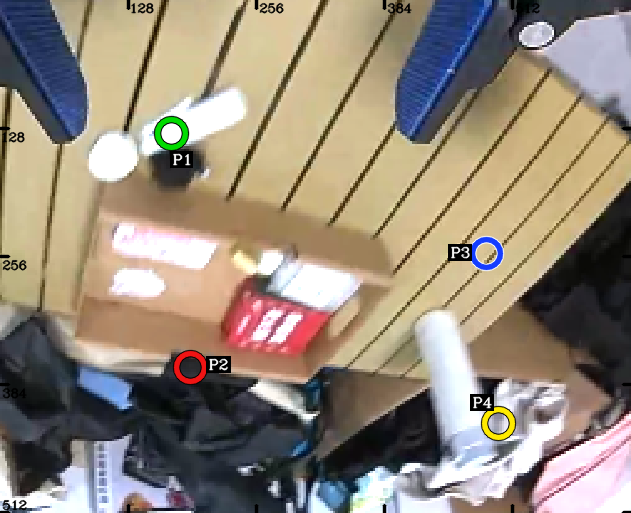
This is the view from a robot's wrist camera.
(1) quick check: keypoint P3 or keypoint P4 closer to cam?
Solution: Keypoint P3.
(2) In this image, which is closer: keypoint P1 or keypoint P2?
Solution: Keypoint P1.
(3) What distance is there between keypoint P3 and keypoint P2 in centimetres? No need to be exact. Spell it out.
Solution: Forty-four centimetres.
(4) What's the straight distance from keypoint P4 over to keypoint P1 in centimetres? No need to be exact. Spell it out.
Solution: Eighty-two centimetres.
